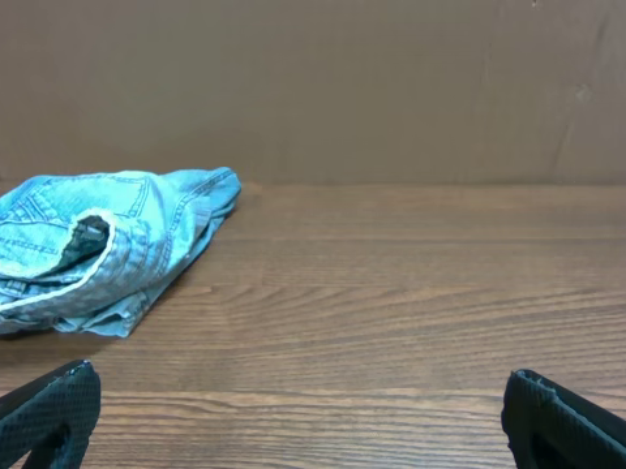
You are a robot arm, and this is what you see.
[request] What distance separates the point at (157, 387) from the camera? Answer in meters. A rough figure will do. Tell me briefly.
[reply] The point at (157, 387) appears at a camera distance of 0.30 m.
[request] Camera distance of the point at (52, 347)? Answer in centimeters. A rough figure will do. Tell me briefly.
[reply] Looking through the camera, the point at (52, 347) is about 33 cm away.
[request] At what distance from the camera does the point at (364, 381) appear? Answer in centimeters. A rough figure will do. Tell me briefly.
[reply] The depth of the point at (364, 381) is 31 cm.
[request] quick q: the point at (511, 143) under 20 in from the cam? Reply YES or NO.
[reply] NO.
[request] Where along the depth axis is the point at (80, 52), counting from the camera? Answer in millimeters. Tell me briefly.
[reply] The camera sees the point at (80, 52) at a depth of 517 mm.
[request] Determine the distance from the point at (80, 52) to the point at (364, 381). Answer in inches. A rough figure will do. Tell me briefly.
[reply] Between the point at (80, 52) and the point at (364, 381), the distance is 20 in.
